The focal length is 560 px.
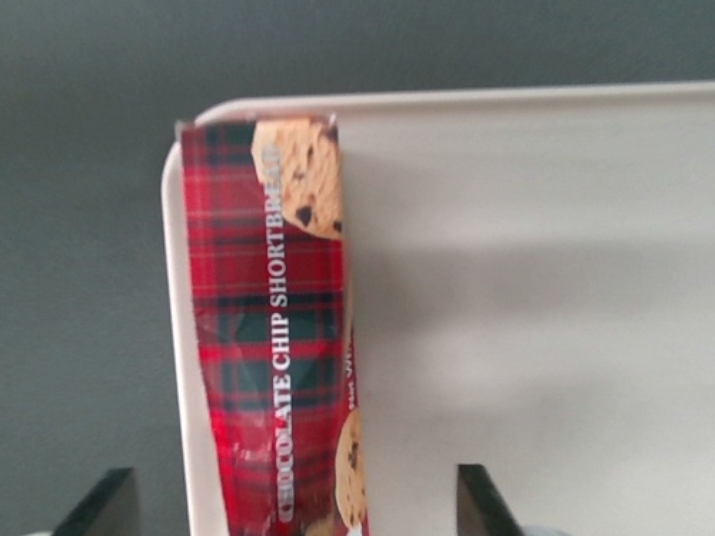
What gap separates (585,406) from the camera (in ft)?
0.728

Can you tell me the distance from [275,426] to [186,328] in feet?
0.297

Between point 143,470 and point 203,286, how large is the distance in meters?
0.120

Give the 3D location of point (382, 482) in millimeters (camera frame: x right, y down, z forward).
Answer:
(10, 84, 213)

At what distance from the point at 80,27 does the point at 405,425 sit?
194 mm

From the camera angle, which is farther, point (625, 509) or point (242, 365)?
point (625, 509)

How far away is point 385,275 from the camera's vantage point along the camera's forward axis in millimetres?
213

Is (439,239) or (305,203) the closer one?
(305,203)

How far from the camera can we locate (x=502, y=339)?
21.8 cm

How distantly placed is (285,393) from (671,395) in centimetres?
17.2

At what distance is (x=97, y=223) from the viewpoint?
209 mm

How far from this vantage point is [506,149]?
0.217 metres

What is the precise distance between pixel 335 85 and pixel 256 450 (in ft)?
0.461

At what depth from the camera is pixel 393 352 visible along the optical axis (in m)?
0.213

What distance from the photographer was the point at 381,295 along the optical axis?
0.698 feet

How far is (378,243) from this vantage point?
0.213m

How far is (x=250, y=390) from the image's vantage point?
0.131 meters

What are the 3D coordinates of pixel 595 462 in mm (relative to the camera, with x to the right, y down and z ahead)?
(96, 78, 223)

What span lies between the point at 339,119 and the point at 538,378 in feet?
0.415

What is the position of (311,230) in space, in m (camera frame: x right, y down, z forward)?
(-0.011, -0.009, 0.132)

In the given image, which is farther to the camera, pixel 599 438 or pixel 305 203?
pixel 599 438
